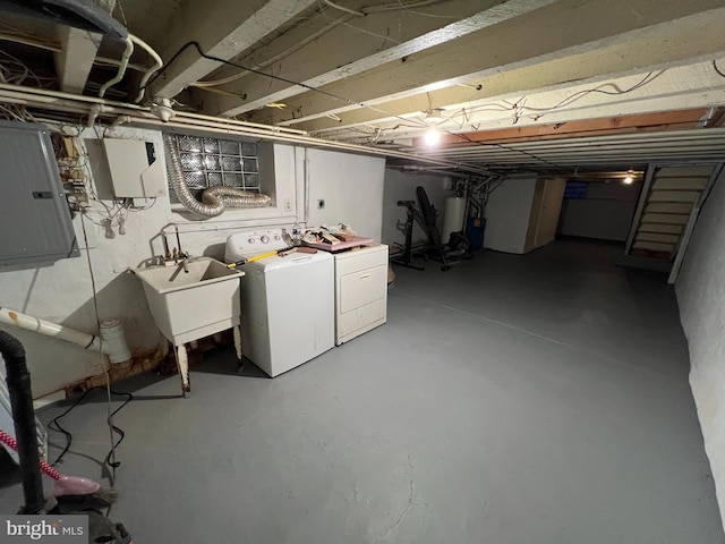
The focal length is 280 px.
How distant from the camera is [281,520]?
4.30 feet

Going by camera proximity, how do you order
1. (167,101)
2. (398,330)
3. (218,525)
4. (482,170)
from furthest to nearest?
(482,170)
(398,330)
(167,101)
(218,525)

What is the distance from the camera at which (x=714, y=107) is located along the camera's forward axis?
1729 mm

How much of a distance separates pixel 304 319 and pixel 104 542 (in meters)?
1.57

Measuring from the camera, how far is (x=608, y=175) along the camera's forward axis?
6781mm

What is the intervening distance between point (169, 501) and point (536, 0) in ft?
7.92

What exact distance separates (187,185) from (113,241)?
0.68 metres

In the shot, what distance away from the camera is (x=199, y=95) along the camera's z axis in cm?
218

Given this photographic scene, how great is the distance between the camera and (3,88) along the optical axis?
137cm

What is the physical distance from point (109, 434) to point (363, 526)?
5.43 ft

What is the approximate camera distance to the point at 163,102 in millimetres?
1557

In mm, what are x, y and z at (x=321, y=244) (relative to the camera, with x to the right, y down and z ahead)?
(-392, -263, 2652)

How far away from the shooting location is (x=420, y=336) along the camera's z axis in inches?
118

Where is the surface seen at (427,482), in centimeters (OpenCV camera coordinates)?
(35, 112, 150)

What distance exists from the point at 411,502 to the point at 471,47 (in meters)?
2.09

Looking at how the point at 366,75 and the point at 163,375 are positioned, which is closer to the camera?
the point at 366,75

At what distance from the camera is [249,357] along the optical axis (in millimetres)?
2496

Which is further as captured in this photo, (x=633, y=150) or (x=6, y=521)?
(x=633, y=150)

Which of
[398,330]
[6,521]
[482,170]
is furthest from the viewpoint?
[482,170]

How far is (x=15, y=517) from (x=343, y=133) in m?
3.06

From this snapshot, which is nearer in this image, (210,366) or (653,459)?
(653,459)

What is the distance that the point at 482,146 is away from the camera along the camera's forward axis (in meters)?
3.05

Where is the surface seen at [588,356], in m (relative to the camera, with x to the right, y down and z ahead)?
(2.13, 0.79, 2.63)
